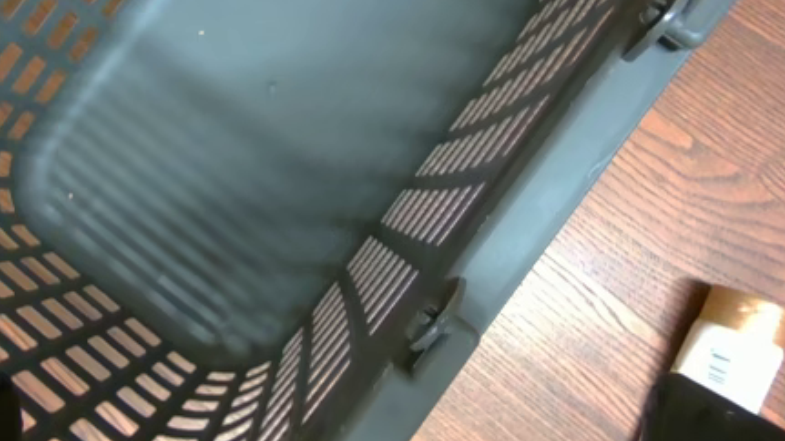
Would moving the gripper 20 cm in its pointing direction leave it still before the basket at [283, 141]?

yes

Compared with the jaws, is the basket at [283, 141] on the left or the right?

Left.

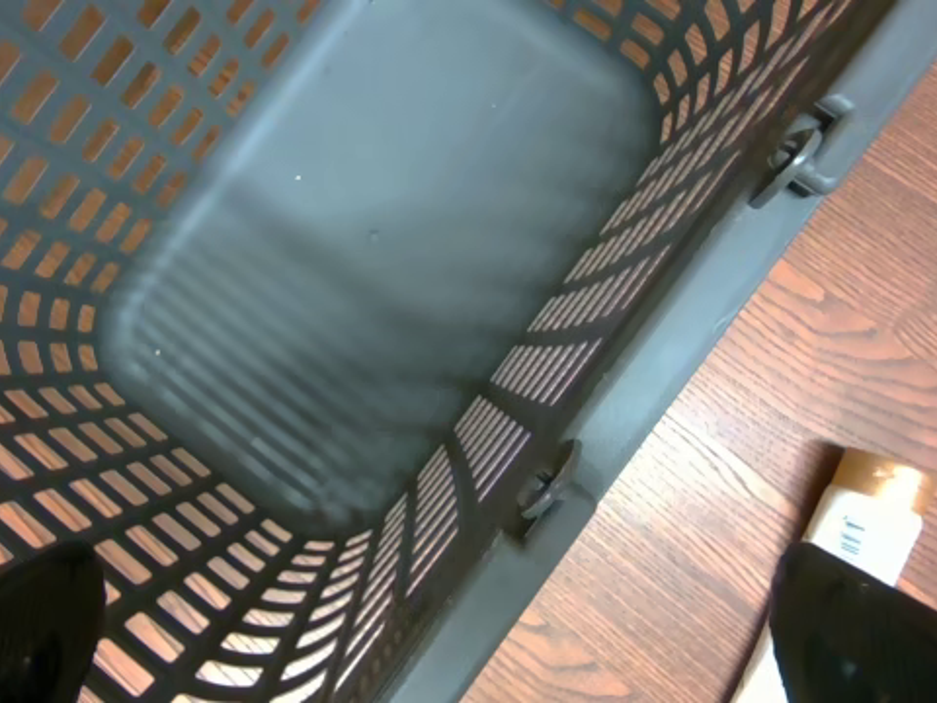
Would moving the gripper 19 cm in its pointing direction leave it still before the basket at [387, 293]?

yes

Compared with the jaws, is the basket at [387, 293] on the left or the right?

Left.

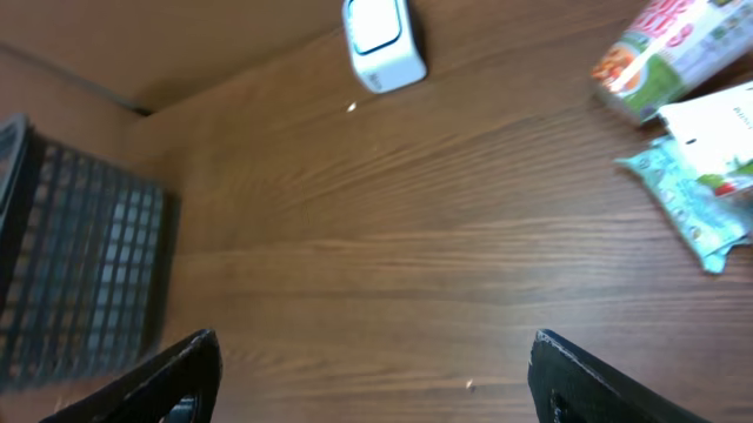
Would moving the gripper 63 cm in its pointing direction leave it still before the cup noodle at [661, 53]?

no

Compared with the jaws, is the cup noodle at [661, 53] on the left or the right?

Right.

